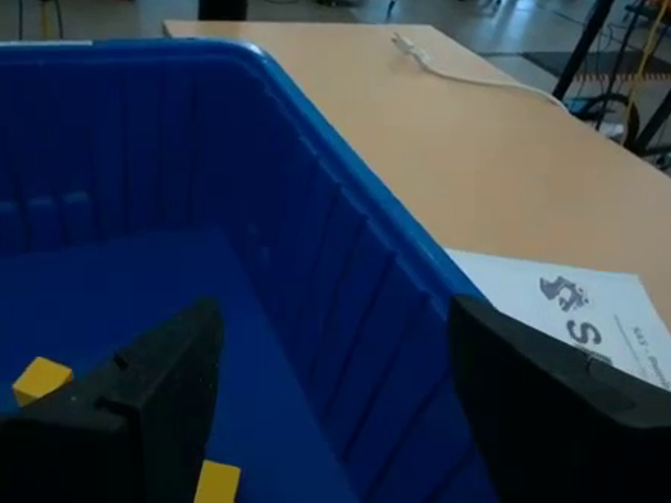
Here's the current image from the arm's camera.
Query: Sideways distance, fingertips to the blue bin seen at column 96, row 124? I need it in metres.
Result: Roughly 0.177 metres to the left for the blue bin seen at column 96, row 124.
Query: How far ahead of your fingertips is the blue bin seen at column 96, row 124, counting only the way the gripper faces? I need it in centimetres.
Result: Approx. 34.5 centimetres.
